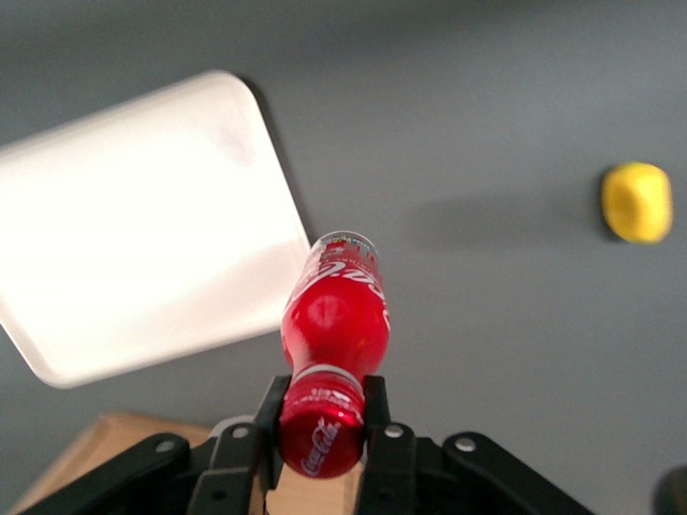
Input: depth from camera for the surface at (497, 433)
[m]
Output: ~0.532 m
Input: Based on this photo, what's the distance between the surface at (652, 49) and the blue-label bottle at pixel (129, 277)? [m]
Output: This image doesn't seem to have a blue-label bottle in it.
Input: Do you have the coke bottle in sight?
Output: yes
